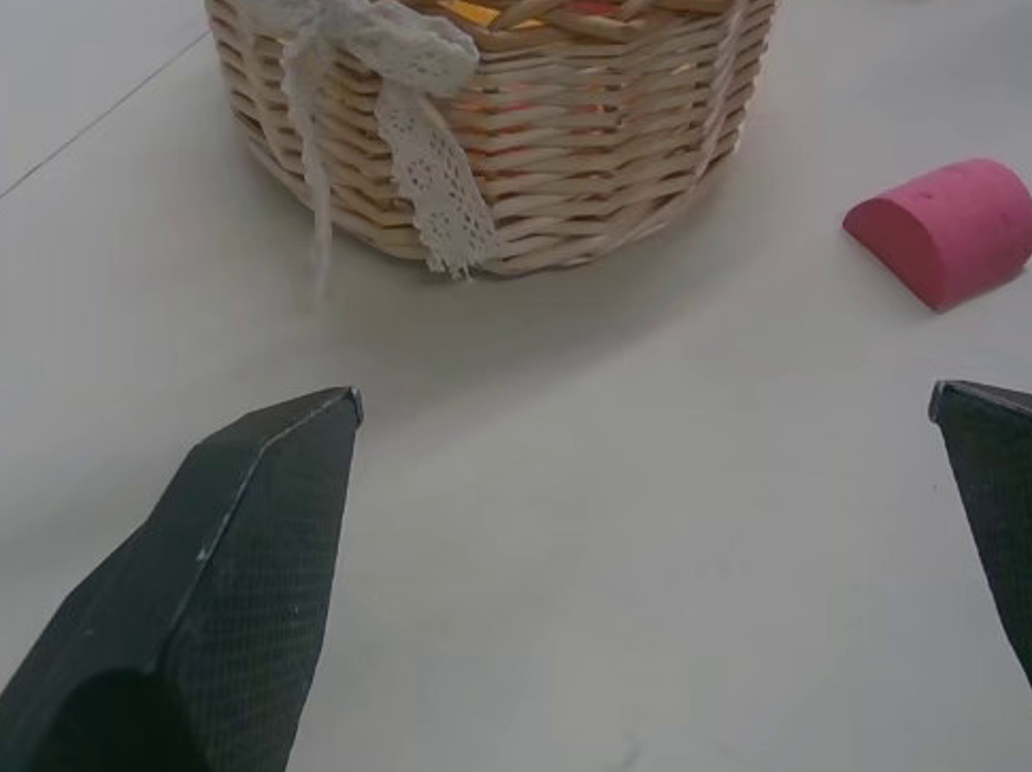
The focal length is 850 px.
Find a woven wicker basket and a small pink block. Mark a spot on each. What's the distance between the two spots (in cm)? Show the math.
Woven wicker basket: pixel (598, 120), depth: about 23.2 cm
Small pink block: pixel (958, 230), depth: about 28.2 cm
Offset in the image plane: about 12.6 cm
Depth offset = 28.2 - 23.2 = 5.0 cm
Total distance = sqrt(offset in the image plane^2 + depth offset^2) = sqrt(12.6^2 + 5.0^2) = 13.6 cm
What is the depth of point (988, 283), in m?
0.294
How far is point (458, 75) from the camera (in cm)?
20.6
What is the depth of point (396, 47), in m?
0.204
